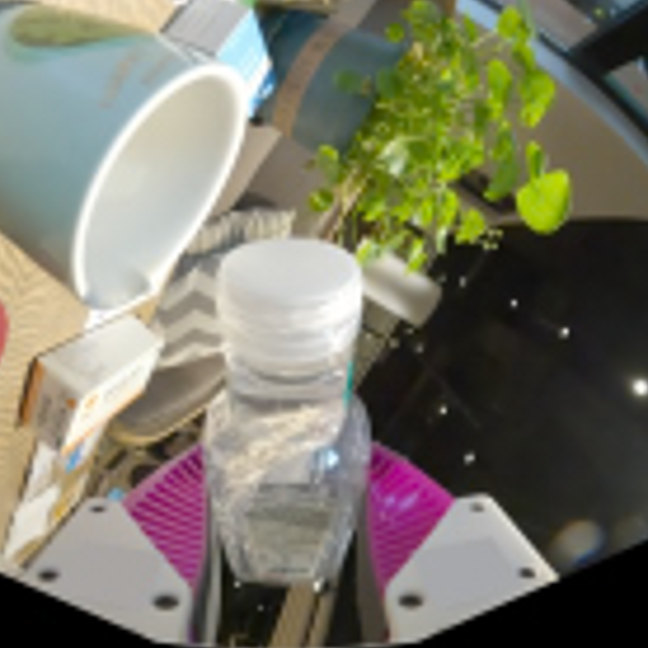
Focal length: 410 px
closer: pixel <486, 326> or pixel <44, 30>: pixel <44, 30>
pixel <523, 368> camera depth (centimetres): 351.6
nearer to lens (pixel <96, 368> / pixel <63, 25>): pixel <63, 25>
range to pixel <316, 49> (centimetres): 28.0
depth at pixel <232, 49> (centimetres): 19.0
